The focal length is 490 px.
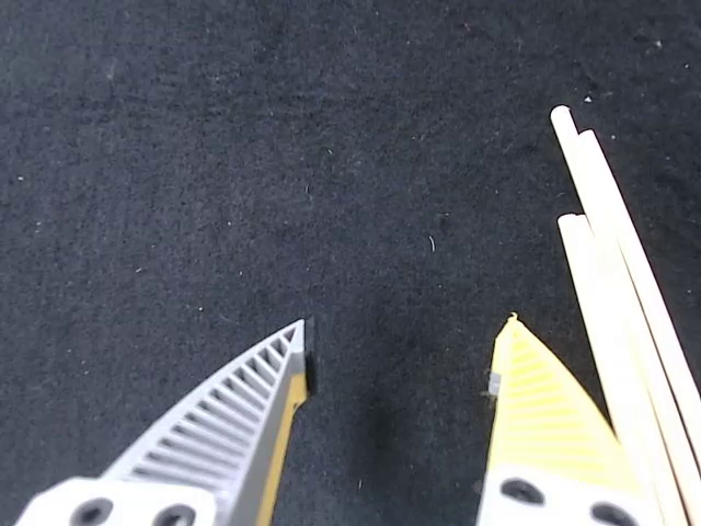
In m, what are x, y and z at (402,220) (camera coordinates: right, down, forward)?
(0.018, -0.014, 0.163)

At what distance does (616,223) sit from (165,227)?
0.147 metres

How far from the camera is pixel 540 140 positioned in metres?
0.168

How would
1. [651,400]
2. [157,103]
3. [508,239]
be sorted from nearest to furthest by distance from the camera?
[651,400] → [508,239] → [157,103]

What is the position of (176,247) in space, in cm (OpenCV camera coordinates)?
(-5.8, -0.5, 16.7)

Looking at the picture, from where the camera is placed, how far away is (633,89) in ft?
0.558

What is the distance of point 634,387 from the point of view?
5.36 inches

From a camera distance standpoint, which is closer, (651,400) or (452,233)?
(651,400)

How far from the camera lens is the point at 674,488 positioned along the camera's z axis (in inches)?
4.94

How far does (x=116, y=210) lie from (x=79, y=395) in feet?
0.204

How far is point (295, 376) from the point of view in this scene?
0.389 feet

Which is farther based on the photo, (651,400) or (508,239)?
(508,239)

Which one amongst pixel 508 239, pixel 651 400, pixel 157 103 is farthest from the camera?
pixel 157 103

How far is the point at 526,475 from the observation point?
0.253ft

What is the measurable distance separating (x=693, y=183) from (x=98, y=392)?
200mm

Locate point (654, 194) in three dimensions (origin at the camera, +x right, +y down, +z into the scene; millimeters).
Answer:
(97, -21, 159)

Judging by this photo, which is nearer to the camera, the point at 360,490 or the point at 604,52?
the point at 360,490

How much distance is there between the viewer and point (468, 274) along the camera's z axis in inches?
6.15

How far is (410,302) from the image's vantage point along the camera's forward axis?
0.155m

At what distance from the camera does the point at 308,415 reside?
0.148m

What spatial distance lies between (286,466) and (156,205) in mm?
97

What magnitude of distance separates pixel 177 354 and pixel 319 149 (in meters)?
0.083
